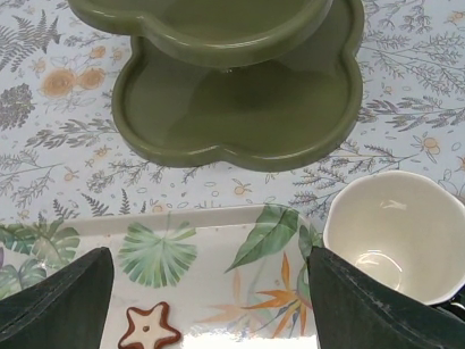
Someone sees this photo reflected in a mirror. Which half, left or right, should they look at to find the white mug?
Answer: left
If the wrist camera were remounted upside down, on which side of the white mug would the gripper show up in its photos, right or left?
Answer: right
